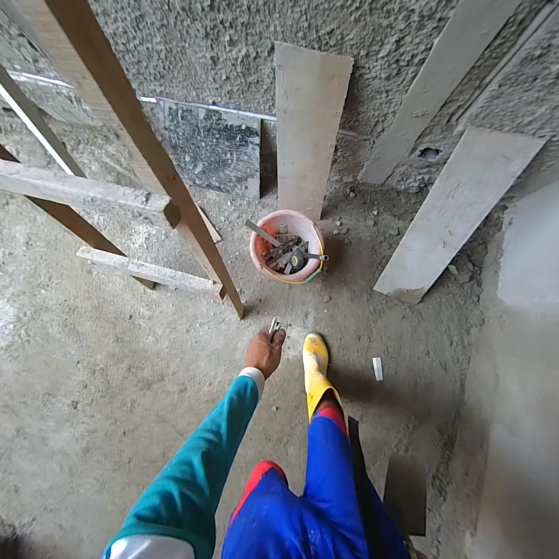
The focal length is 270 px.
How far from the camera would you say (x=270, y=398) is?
1.207 m

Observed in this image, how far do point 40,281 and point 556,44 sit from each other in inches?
78.97

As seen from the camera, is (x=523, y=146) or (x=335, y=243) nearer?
(x=523, y=146)

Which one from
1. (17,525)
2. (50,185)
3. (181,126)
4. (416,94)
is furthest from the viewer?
(17,525)

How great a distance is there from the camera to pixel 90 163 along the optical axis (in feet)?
4.889

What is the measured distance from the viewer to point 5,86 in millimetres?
871

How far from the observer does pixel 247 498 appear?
677 mm

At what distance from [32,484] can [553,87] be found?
235.1 centimetres

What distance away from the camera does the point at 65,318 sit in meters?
1.314

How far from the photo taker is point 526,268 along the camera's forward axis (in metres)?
0.972

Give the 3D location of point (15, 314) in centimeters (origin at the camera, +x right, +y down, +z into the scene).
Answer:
(-134.4, 18.0, 135.3)

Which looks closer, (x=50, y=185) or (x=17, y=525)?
(x=50, y=185)

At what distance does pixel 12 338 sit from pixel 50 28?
160.8 centimetres

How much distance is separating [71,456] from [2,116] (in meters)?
1.886

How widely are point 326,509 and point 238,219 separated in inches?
44.91

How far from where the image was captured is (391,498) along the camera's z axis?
61.8cm

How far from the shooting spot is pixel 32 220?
1451 millimetres

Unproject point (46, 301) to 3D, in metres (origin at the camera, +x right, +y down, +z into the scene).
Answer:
(-1.169, 0.112, 1.335)

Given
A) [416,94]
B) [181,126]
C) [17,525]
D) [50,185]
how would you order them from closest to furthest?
[50,185]
[416,94]
[181,126]
[17,525]

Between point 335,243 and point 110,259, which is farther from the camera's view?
point 335,243

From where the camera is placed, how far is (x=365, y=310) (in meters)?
1.234

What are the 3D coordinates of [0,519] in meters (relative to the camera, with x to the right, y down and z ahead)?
(-1.287, 1.106, 1.227)

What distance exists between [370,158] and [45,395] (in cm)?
180.8
